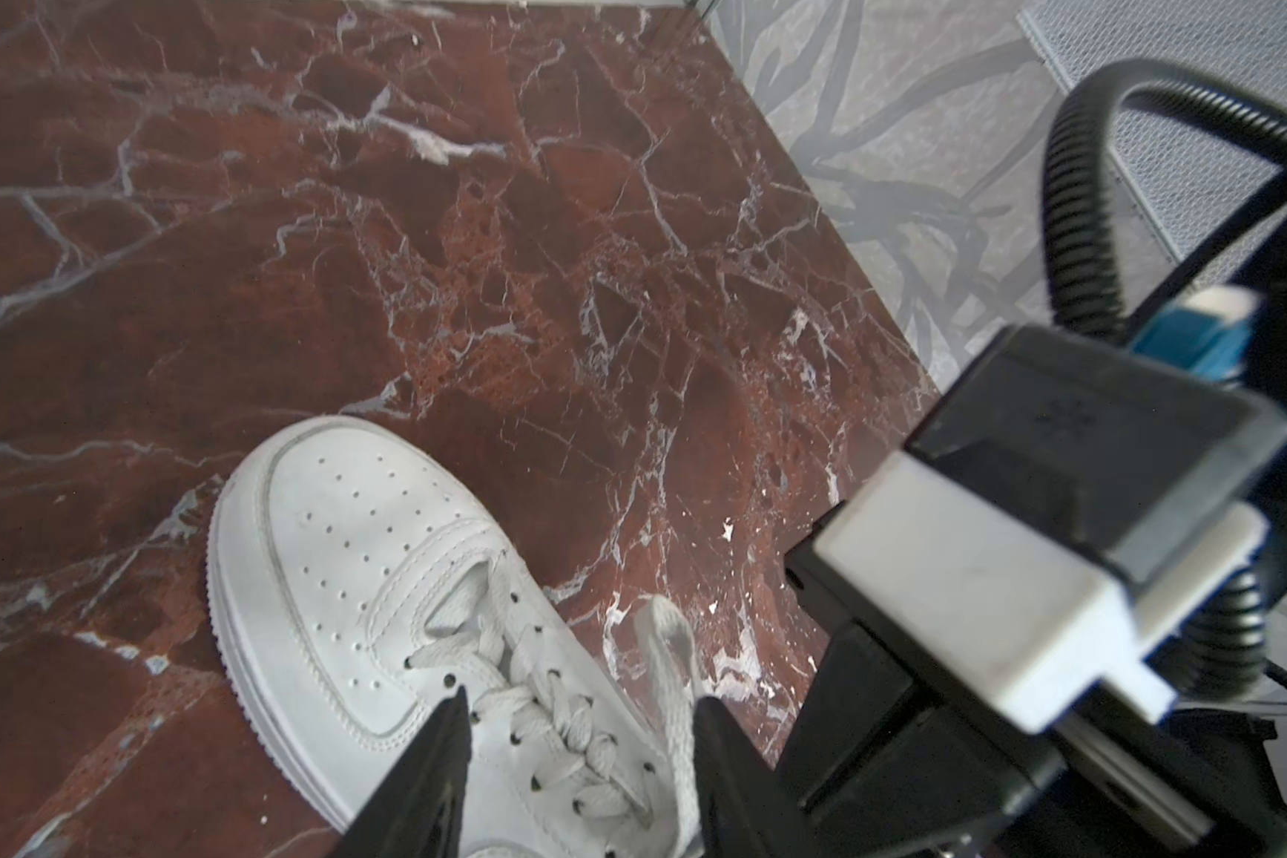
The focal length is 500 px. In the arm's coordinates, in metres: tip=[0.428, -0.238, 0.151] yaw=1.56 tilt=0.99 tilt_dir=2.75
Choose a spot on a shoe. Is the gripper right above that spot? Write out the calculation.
Shoe: pixel (377, 602)
Where the gripper would land: (406, 706)
Offset right in the image ≈ -0.026 m
Offset up in the image ≈ 0.030 m
Image right, in the arm's axes = (cos(yaw), sin(yaw)) = (cos(1.56), sin(1.56)) = (0.011, 1.000)
Image up, in the arm's axes = (-sin(yaw), cos(yaw)) = (-1.000, 0.011)
Move = offset right × image right + offset up × image up = -0.026 × (0.011, 1.000) + 0.030 × (-1.000, 0.011) = (-0.030, -0.026) m
Goal = tip + move = (0.428, -0.238) + (-0.030, -0.026) = (0.398, -0.264) m
Distance to move = √((-0.030)² + (-0.026)²) = 0.040 m
Lined up (within 0.02 m)? 0.040 ≥ 0.02, so no
